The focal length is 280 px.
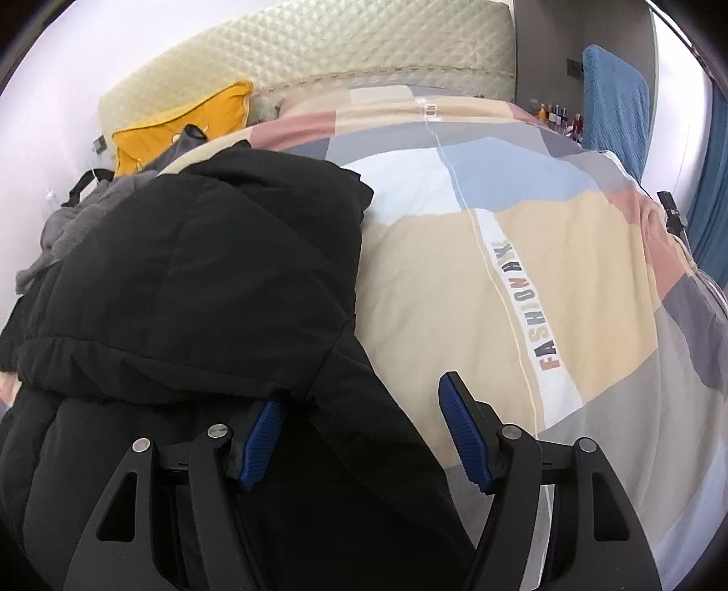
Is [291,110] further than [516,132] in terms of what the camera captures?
Yes

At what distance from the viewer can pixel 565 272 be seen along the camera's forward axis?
0.674 feet

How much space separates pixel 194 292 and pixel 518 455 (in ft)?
0.44

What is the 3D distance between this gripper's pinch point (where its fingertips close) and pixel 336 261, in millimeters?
70

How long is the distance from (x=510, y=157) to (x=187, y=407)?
1.568 feet

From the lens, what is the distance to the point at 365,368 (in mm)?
116

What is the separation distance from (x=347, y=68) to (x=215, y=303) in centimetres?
98.4

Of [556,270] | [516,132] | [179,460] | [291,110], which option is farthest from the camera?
[291,110]

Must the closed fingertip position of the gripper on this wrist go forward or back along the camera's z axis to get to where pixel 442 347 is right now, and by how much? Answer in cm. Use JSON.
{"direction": "forward", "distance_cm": 4.8}

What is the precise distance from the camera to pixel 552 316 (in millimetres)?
178

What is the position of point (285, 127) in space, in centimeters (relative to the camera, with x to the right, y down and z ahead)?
(-16.3, -37.3, 49.6)

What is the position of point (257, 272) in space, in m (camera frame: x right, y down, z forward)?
(-0.046, -0.013, 0.119)

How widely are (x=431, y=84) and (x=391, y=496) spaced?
42.49 inches

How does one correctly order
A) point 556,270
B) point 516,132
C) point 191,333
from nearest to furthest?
point 191,333, point 556,270, point 516,132

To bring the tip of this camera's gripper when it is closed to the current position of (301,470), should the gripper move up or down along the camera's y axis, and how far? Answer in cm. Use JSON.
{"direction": "down", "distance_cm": 3.8}

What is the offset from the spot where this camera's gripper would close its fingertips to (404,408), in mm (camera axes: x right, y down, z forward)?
(24, 25, 23)

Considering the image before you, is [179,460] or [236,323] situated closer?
[179,460]

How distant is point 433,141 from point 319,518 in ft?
1.58

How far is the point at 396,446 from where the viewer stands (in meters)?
0.10

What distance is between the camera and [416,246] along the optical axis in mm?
249

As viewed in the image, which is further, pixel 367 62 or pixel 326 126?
pixel 367 62

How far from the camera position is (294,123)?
1.646 feet

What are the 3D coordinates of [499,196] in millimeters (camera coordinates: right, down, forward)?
(167, -128, 293)

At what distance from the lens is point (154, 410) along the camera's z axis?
0.11m

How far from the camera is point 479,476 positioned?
62 millimetres

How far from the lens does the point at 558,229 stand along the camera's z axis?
0.24 meters

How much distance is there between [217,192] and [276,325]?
3.88 inches
